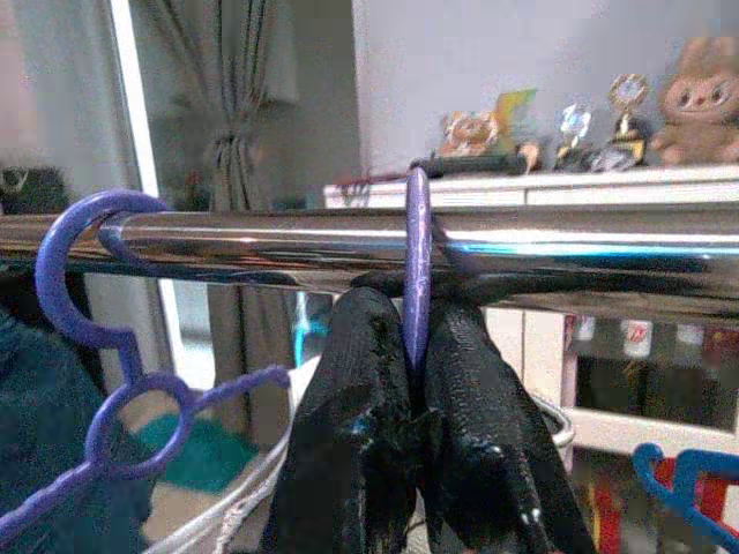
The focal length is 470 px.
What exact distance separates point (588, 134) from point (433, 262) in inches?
42.84

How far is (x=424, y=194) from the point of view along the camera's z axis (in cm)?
9.6

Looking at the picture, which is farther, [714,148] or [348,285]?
[714,148]

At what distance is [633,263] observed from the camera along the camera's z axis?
0.091m

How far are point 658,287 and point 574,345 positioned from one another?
0.788 meters

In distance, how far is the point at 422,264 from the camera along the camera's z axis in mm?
88

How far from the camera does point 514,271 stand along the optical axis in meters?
0.096

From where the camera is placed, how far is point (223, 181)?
1344 millimetres

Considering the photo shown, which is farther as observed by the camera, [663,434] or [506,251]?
[663,434]

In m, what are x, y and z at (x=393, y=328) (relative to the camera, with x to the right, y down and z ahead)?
(0.004, 0.010, 0.078)

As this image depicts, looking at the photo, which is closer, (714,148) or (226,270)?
(226,270)

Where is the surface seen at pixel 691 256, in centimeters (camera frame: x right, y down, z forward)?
(6.1, -0.3, 8.8)

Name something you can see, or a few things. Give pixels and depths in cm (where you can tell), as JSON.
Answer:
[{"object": "chrome rail", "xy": [577, 247], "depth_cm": 9.4}, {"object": "purple hanger", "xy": [416, 266]}]

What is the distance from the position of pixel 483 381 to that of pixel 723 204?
66mm

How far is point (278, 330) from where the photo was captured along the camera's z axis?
52.49 inches

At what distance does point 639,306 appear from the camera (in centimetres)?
9.5

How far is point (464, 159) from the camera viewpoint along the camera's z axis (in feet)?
2.750

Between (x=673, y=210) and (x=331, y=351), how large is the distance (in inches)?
2.89
